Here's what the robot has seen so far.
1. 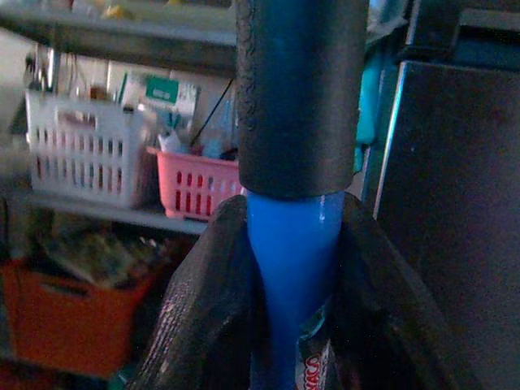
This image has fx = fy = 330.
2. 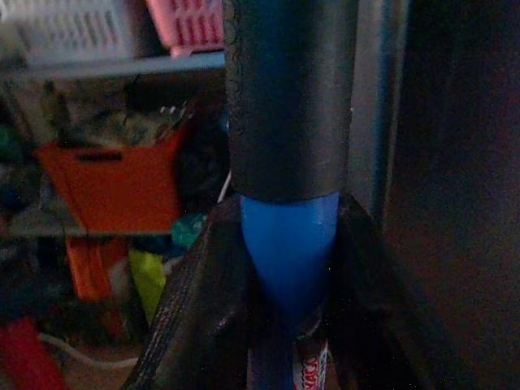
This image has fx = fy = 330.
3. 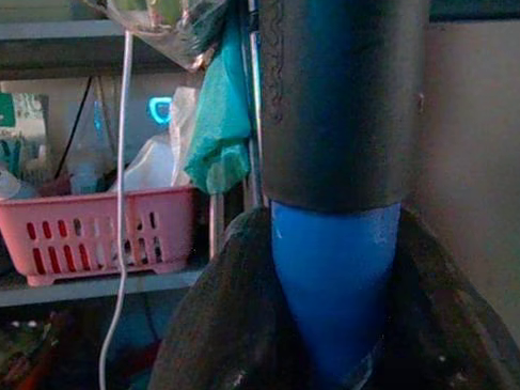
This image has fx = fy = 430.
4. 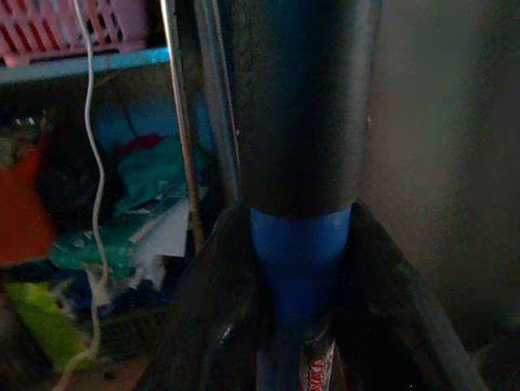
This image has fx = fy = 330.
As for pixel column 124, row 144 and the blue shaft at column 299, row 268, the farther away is pixel column 124, row 144.
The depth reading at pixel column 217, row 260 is 62 mm.
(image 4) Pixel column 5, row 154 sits 665 mm from the camera.
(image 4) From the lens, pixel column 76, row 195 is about 651 mm away.
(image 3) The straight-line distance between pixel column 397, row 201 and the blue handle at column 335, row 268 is 13 mm.
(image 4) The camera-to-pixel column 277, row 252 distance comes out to 64 mm.
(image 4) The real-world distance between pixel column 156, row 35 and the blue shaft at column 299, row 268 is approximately 620 mm.
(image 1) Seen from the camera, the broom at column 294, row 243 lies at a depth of 65 mm.
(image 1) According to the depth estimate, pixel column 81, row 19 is 614 mm from the camera.
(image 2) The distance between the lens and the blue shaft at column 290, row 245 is 64 mm.
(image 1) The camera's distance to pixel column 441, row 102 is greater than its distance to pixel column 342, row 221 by 261 mm.
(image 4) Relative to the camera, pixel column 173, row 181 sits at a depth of 777 mm.
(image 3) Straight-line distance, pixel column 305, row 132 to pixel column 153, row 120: 946 mm.
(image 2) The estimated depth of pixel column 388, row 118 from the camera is 384 mm.
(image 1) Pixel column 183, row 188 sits 628 mm from the camera.
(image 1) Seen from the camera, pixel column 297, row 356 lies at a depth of 74 mm.
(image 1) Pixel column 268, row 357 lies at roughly 76 mm from the camera.
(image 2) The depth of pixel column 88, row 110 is 959 mm.
